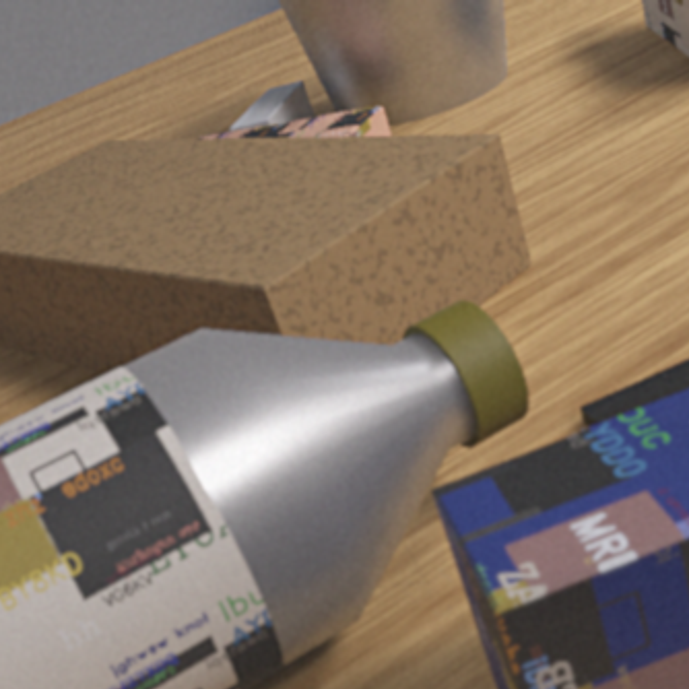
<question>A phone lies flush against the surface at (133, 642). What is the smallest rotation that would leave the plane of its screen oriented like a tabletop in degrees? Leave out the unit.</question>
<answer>84</answer>
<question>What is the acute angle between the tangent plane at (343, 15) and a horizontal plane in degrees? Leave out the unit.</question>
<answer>81</answer>
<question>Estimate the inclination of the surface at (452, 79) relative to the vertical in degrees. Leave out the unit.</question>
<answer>10</answer>
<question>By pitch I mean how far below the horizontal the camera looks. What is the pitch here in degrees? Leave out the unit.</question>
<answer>25</answer>
